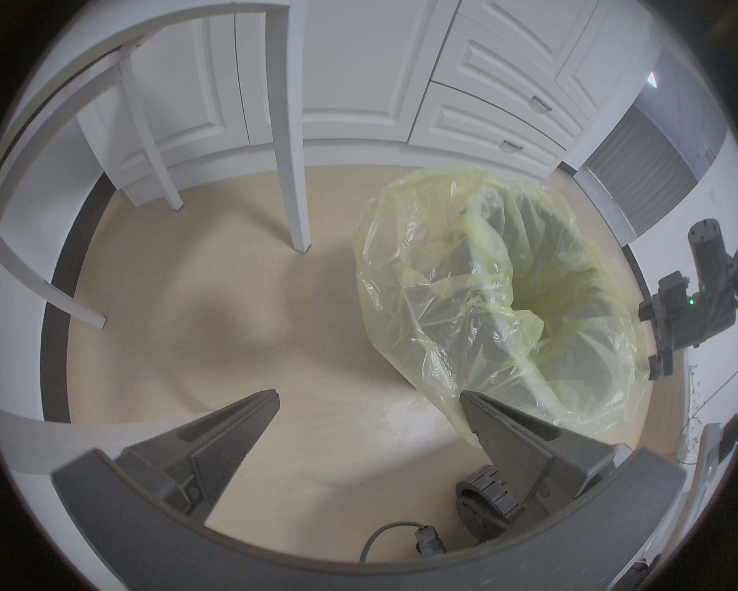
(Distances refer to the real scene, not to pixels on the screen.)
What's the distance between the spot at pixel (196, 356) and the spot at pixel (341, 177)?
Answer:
50.8 cm
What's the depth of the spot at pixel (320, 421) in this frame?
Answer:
25.7 cm
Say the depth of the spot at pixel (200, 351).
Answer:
25.6 cm
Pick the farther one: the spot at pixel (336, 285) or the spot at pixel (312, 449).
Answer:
the spot at pixel (336, 285)
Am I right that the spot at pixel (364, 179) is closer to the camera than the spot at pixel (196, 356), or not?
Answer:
no
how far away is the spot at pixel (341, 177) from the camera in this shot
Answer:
47.4 cm
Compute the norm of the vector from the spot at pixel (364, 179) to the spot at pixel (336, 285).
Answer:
32.4 cm
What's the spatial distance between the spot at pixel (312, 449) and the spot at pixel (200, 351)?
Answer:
23.3 cm
